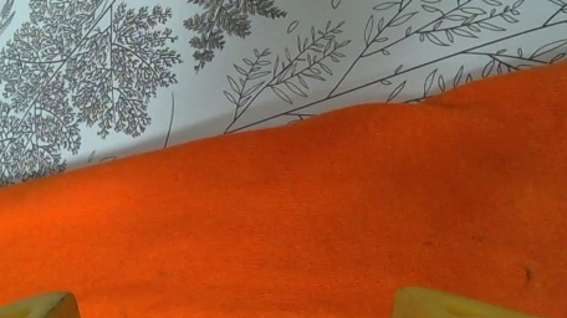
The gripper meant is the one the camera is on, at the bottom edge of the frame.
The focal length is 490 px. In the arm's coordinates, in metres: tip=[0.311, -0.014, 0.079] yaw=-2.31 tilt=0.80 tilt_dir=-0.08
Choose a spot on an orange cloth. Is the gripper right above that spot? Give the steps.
Orange cloth: pixel (301, 240)
Going straight down, the gripper lands at: (346, 272)
Gap right in the picture ≈ -0.014 m
Gap up in the picture ≈ 0.010 m
Picture right, in the arm's axes = (cos(yaw), sin(yaw)) = (cos(-2.31), sin(-2.31)) = (-0.674, -0.739)
Picture up, in the arm's axes = (-sin(yaw), cos(yaw)) = (0.739, -0.674)
Move = gap right × picture right + gap up × picture up = -0.014 × (-0.674, -0.739) + 0.010 × (0.739, -0.674) = (0.017, 0.004) m
Goal = tip + move = (0.311, -0.014) + (0.017, 0.004) = (0.328, -0.010) m
Distance to move = √(0.017² + 0.004²) = 0.017 m
Lined up (within 0.02 m)? 0.017 < 0.02, so yes
